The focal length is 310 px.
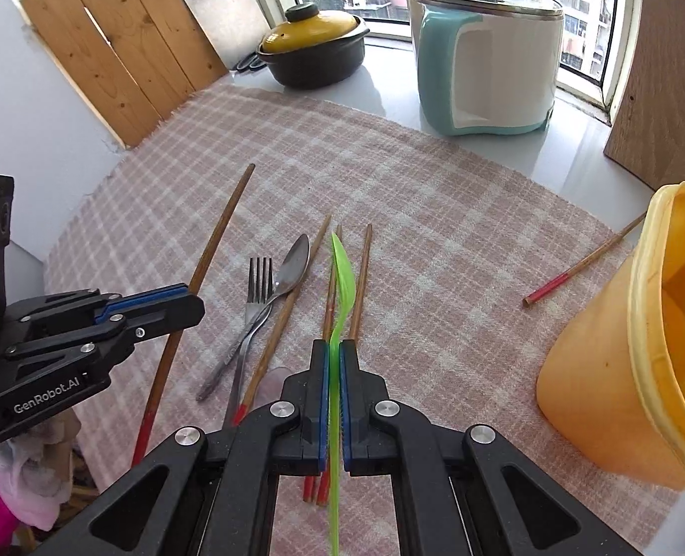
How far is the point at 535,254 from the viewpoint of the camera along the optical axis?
21.1 cm

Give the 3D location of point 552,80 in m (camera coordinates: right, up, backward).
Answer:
(0.215, 0.198, -0.207)

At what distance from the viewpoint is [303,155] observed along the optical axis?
1.041 ft

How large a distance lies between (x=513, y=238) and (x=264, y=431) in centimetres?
23.0

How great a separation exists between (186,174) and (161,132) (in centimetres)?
20.7

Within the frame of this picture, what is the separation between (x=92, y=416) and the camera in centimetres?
23.3

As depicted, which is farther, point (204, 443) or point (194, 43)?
point (194, 43)

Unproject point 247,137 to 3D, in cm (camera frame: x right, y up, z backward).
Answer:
(-12.6, 18.6, -36.2)

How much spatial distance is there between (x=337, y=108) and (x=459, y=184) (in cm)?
19.4

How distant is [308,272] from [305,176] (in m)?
0.112

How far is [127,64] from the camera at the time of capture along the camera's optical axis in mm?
352

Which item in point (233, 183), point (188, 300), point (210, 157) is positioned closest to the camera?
point (188, 300)

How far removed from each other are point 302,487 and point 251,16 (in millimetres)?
782

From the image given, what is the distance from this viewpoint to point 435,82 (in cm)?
20.7

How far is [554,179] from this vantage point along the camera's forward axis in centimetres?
23.8

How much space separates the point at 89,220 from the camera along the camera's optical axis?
0.398 meters

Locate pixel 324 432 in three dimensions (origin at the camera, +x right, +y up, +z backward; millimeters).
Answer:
(-4, -41, -74)

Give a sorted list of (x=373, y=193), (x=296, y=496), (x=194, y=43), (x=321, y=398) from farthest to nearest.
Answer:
(x=194, y=43)
(x=373, y=193)
(x=296, y=496)
(x=321, y=398)

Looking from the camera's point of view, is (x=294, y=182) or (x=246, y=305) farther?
(x=294, y=182)

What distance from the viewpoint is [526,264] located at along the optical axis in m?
0.210

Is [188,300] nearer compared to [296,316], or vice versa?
[188,300]

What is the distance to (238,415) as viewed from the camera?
8.23 inches

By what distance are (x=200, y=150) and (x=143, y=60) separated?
0.912 ft
